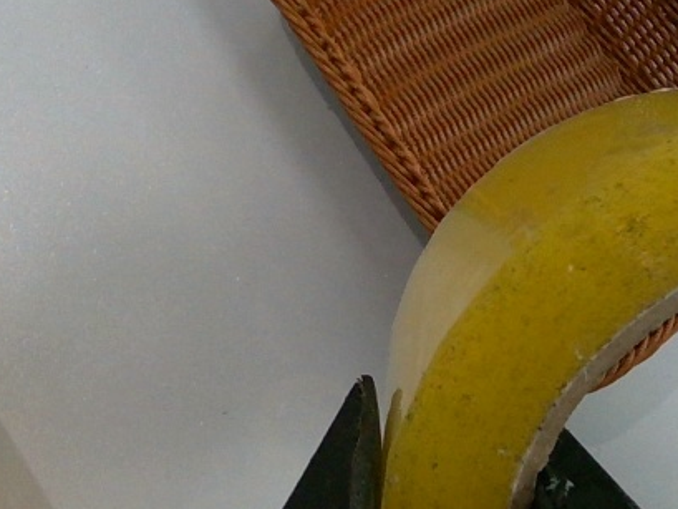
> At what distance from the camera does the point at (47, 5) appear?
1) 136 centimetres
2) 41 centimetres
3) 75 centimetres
2)
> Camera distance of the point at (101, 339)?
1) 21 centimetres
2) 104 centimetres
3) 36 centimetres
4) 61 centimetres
3)
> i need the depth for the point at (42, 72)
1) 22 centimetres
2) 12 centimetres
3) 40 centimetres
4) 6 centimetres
3)
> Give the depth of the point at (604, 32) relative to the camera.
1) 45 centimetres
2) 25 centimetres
1)
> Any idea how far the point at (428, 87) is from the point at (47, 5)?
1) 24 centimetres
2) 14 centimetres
1)
